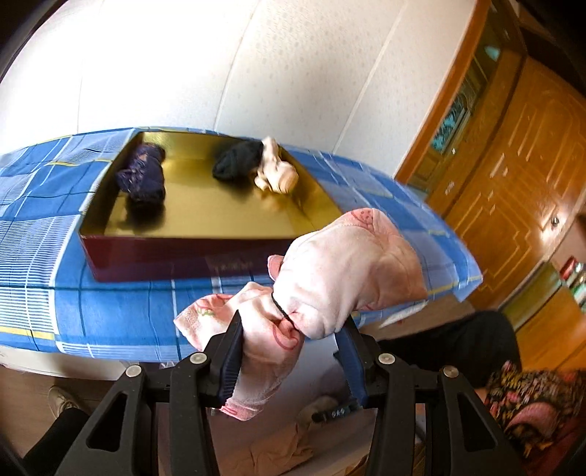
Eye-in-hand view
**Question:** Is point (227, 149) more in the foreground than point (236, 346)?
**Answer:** No.

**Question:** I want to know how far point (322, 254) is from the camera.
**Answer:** 10.2cm.

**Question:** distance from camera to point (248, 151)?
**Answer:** 34.3cm.

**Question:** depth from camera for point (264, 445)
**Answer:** 29.8cm.

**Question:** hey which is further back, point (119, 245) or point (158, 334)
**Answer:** Point (158, 334).

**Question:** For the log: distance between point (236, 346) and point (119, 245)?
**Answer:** 12.7cm.

